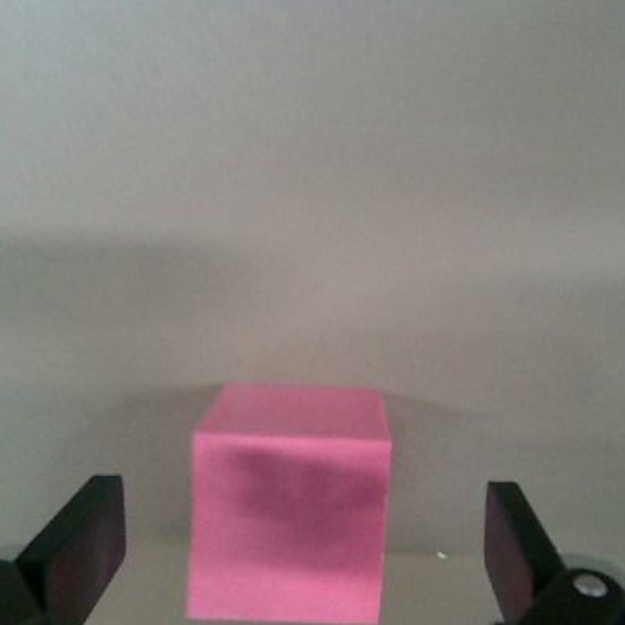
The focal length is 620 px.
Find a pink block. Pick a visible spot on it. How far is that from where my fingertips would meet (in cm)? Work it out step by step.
Where the fingertips would meet: at (305, 512), depth ≈ 16.4 cm
Pink block: at (287, 459), depth ≈ 17.9 cm
Ahead = object depth - fingertip depth = 17.9 - 16.4 = 1.5 cm
Right of the fingertips ≈ -0.6 cm
Down from the fingertips ≈ -1.0 cm
Straight-line distance = √(ahead² + right² + down²) = √(1.5² + (-0.6)² + (-1.0)²) = 1.9 cm
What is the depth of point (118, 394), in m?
0.241
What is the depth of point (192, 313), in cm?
23.3
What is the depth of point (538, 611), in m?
0.096
